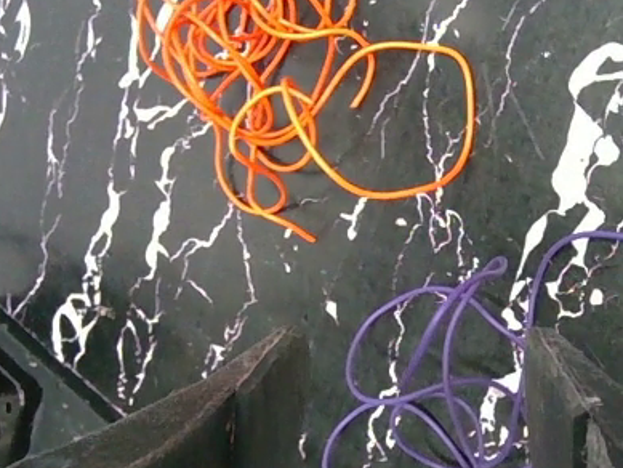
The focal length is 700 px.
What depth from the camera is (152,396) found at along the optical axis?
316mm

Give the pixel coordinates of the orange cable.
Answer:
(249, 31)

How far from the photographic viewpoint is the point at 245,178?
0.284m

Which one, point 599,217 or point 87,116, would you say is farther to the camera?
point 87,116

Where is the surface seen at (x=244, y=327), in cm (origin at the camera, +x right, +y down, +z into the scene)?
(-2.5, 3.7, 28.3)

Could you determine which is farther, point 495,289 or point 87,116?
point 87,116

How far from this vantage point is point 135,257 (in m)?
0.326

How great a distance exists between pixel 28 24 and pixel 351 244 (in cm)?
22.6

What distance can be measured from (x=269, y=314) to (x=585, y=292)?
0.125 metres

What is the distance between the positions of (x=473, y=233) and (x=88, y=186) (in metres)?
0.199

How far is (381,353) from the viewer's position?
0.792 feet

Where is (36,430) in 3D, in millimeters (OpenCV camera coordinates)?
(-134, 99, 374)

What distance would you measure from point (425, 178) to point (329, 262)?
0.162ft

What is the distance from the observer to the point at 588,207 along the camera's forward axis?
7.71 inches

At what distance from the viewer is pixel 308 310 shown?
263 mm

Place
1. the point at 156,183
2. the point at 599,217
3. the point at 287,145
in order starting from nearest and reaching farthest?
1. the point at 599,217
2. the point at 287,145
3. the point at 156,183

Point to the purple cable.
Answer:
[473,399]

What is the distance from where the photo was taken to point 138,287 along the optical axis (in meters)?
0.323

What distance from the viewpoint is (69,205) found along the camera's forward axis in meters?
0.356
